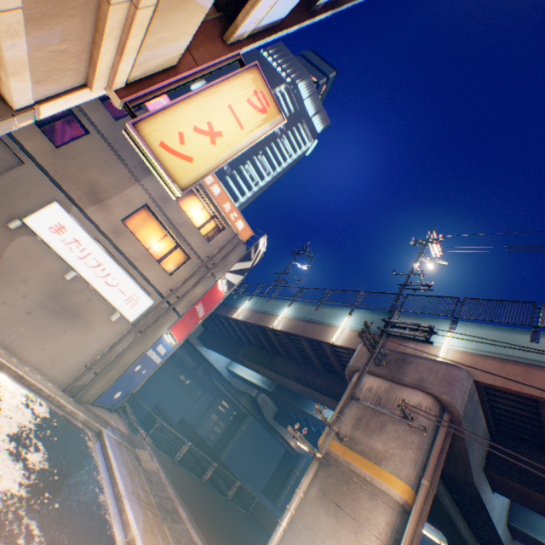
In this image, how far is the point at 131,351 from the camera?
1375cm

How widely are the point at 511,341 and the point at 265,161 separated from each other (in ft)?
169

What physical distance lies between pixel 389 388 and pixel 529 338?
5.10 meters

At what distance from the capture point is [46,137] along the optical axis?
11.7 meters

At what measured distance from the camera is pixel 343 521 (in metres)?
7.81

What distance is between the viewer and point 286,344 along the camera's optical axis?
19312 millimetres

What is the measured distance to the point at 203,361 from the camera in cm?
3262

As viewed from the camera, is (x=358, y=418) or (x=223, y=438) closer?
(x=358, y=418)

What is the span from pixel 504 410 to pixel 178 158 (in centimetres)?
1347

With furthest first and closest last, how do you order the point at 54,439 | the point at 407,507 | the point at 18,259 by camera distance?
the point at 18,259
the point at 54,439
the point at 407,507

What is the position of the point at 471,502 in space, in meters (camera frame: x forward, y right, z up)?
(11.11, 8.11, -9.39)

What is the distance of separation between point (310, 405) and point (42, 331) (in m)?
19.0

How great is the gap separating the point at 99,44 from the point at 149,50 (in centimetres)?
76

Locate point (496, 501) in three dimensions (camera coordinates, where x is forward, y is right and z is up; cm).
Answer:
(1152, 948, -970)

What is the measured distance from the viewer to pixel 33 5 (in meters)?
2.44

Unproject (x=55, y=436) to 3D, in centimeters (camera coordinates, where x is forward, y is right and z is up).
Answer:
(853, -679, -513)

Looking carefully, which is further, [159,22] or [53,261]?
[53,261]

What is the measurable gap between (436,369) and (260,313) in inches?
504

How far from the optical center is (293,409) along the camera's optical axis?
82.3ft

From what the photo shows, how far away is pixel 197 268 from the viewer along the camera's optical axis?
614 inches

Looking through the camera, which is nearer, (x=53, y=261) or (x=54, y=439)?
(x=54, y=439)

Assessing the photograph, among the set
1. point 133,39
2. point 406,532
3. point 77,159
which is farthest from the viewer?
point 77,159

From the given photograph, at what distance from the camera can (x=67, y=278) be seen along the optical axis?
11.8 metres
